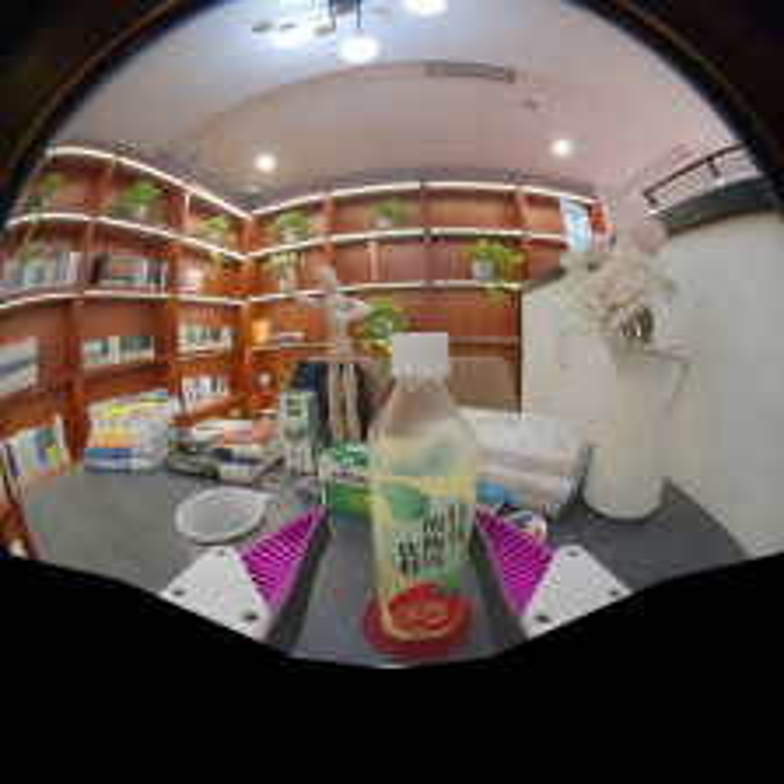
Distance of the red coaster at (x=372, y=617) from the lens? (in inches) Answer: Approximately 7.7 inches.
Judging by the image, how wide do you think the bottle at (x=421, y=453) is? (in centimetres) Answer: It measures about 4.3 centimetres.
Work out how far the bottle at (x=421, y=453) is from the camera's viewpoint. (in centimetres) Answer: Its depth is about 11.7 centimetres.
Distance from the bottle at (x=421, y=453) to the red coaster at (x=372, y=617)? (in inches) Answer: Around 7.1 inches, point to point.
